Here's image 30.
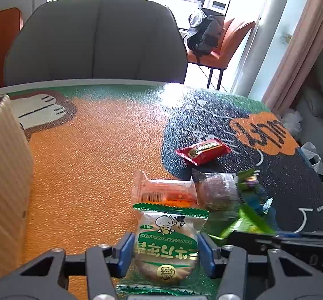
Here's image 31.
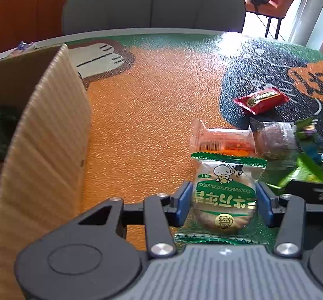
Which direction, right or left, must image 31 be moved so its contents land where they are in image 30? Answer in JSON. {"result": "left"}
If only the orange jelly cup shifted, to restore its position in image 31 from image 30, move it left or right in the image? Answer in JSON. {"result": "right"}
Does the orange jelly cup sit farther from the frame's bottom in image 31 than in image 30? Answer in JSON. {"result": "yes"}
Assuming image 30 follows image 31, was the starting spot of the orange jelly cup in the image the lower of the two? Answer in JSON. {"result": "no"}
